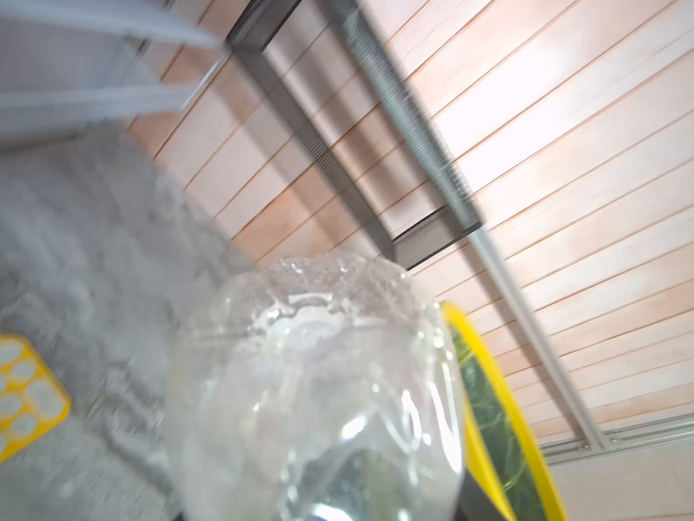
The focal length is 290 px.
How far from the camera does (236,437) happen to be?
0.220 feet

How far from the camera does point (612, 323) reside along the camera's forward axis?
59.9 centimetres

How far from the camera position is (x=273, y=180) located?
524 mm

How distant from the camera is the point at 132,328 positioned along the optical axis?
0.342 meters

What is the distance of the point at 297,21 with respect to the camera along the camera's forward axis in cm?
41.4

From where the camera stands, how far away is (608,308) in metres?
0.586

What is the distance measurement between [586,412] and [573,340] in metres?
0.179

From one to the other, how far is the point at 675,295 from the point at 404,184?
53.5 centimetres

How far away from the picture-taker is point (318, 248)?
58.1 centimetres

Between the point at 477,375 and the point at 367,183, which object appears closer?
the point at 477,375

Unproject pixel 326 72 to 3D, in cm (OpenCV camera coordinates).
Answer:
(-3.2, -26.2, 44.2)

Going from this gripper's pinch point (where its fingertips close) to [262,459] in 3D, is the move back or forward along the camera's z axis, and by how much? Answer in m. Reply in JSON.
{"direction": "back", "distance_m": 0.031}

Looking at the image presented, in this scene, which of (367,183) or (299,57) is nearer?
(299,57)

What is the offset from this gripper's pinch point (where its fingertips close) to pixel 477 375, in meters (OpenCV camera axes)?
(0.192, 0.103, 0.333)

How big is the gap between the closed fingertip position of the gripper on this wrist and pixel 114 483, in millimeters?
313

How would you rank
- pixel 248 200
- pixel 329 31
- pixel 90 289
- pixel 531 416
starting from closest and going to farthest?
1. pixel 90 289
2. pixel 329 31
3. pixel 248 200
4. pixel 531 416

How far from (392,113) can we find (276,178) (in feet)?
0.860

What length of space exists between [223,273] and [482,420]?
1.494 feet

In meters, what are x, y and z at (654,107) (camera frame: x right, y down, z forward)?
(0.430, -0.201, 0.431)

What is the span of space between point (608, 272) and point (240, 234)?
696mm

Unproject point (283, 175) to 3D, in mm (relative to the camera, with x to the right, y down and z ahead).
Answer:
(-114, -140, 518)

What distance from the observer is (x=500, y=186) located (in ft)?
1.646

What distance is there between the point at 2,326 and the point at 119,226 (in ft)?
0.548

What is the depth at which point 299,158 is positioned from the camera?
50.5 centimetres

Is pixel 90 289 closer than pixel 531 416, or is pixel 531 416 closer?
pixel 90 289

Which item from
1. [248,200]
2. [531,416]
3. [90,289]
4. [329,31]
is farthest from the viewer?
[531,416]

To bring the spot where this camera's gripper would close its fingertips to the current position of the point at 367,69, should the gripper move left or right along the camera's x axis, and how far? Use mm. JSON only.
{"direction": "right", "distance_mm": 24}
